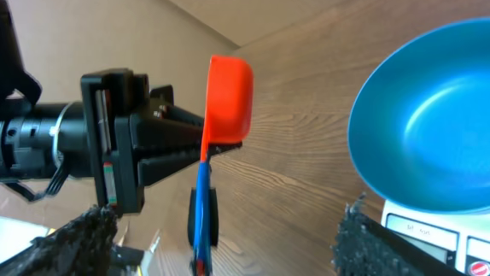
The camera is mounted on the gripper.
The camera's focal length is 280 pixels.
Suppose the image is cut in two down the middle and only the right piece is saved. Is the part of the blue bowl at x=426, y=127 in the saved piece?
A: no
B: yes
B
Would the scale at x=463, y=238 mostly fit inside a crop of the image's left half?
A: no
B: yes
A
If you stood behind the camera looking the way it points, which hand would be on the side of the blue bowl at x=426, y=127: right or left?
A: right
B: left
A
